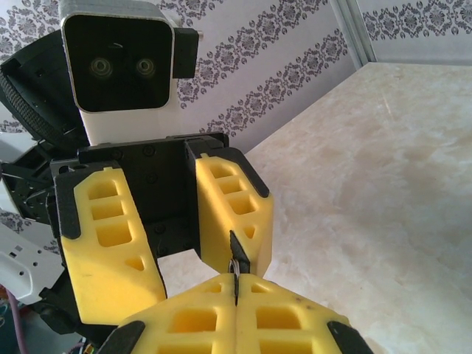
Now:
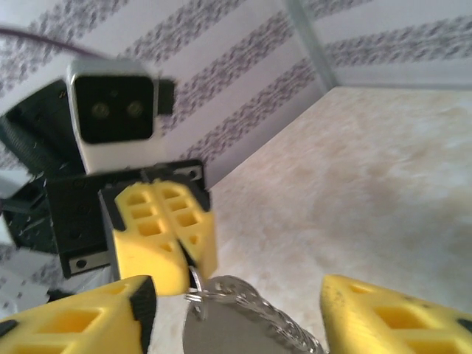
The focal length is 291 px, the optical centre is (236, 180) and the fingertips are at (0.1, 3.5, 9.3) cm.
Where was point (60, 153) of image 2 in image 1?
[65, 116]
